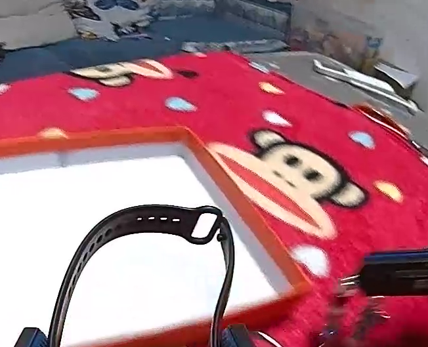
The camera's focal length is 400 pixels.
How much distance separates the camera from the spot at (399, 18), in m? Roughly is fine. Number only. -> 1.80
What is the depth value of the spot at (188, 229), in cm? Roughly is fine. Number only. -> 16
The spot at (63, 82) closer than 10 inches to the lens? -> no
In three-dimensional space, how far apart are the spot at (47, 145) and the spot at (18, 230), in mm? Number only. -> 83
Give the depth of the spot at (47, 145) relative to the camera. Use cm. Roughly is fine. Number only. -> 31
